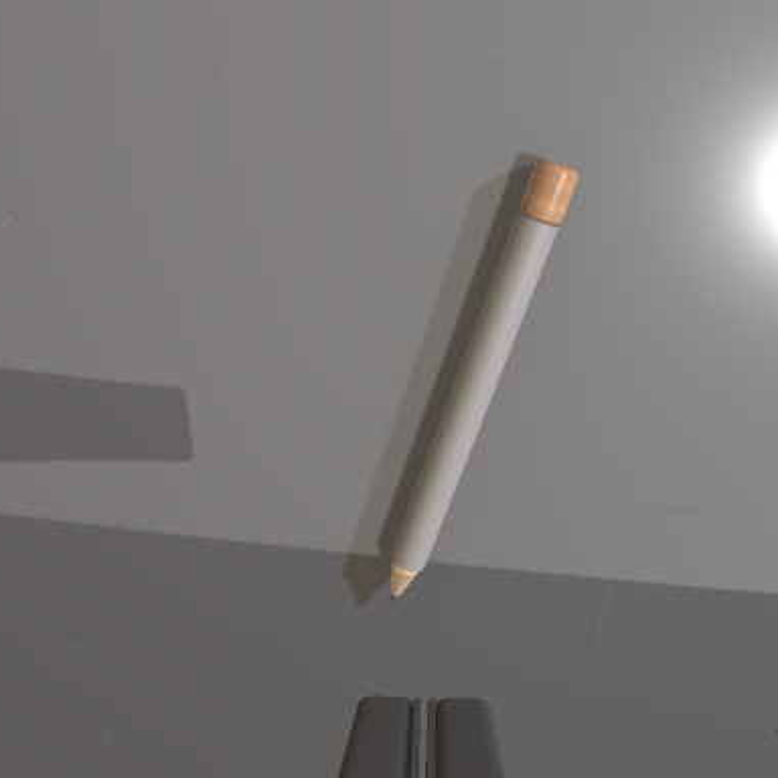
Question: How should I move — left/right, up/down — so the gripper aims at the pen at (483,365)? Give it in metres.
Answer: Jog 0.014 m right and 0.026 m up.

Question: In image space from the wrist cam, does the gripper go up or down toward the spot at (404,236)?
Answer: Up, in the camera frame.

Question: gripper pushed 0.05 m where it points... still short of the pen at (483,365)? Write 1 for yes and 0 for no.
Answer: 1

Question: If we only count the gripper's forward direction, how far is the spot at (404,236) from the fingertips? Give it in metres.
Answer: I'd say 0.107 m.

